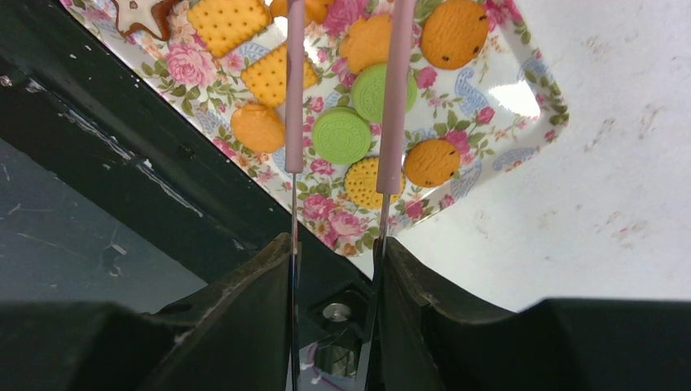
- As the image shows it, is the orange round seen at (456, 24) left or right of the green round seen at (341, 133)?
- right
- Which way in the image, up or down, should the robot move the green round seen at (341, 133) to put it at the orange round seen at (456, 24)?
- up
